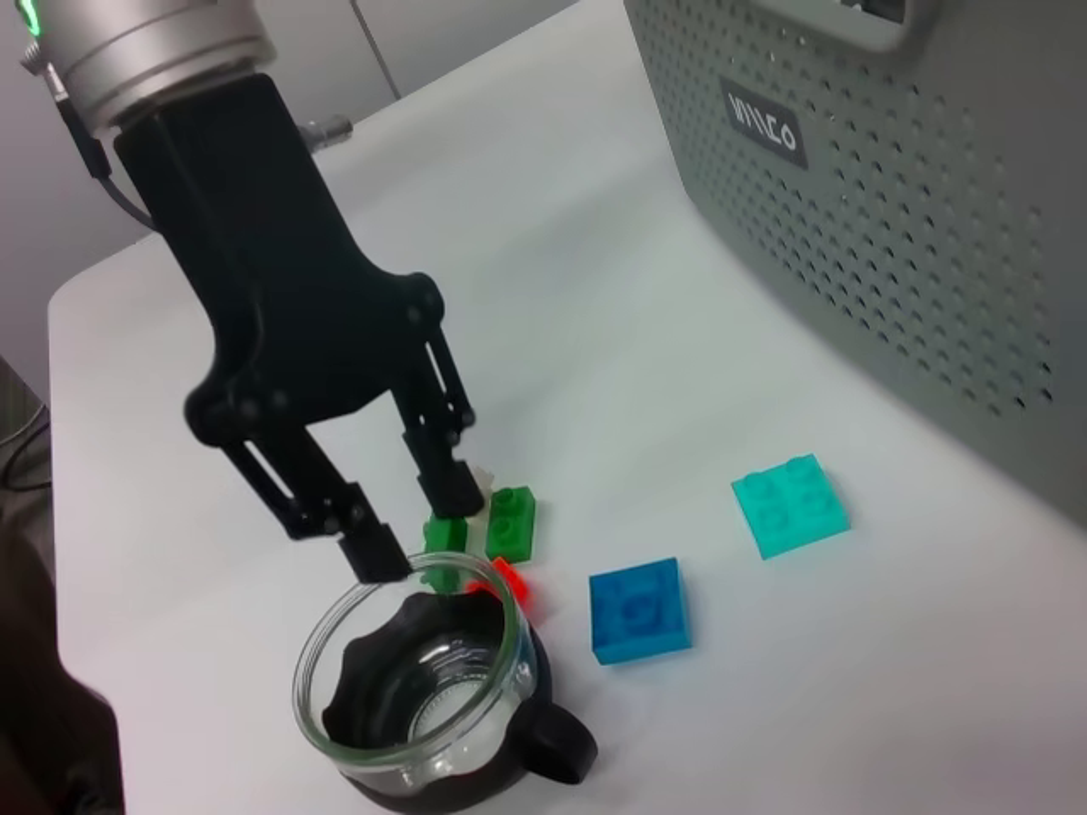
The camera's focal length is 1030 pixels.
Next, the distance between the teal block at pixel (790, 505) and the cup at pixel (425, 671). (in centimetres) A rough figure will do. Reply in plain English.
As the crow flies, the teal block at pixel (790, 505) to the cup at pixel (425, 671) is 14 centimetres.
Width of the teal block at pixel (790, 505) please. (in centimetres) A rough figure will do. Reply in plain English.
Width-wise, the teal block at pixel (790, 505) comes in at 3 centimetres.
